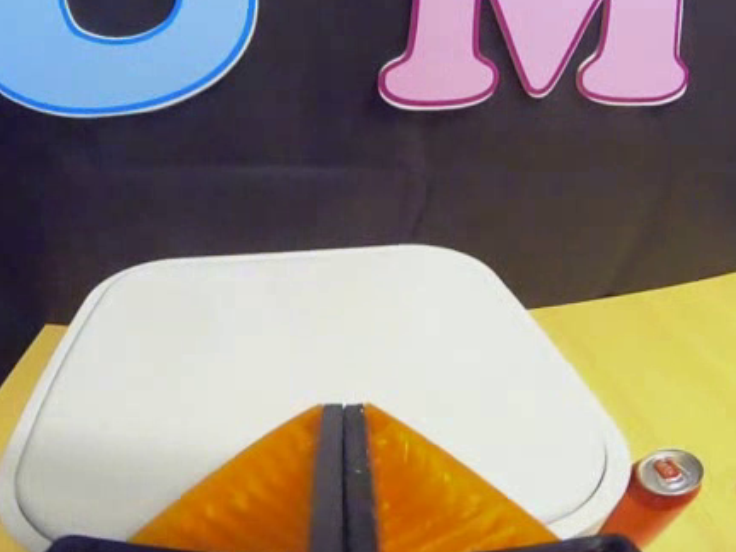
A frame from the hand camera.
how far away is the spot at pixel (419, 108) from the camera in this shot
19.2 in

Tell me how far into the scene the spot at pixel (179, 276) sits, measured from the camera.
11.0 in

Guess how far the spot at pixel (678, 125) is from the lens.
21.5 in

